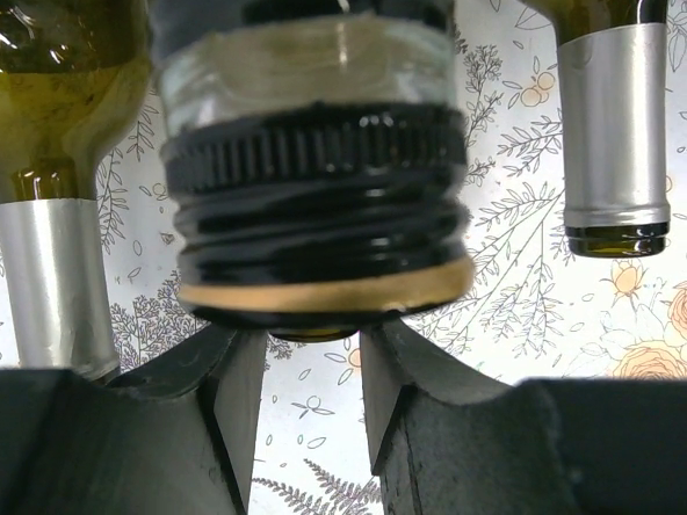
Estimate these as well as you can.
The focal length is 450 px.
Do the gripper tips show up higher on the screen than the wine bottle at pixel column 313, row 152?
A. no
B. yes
A
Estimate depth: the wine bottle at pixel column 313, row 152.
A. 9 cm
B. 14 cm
A
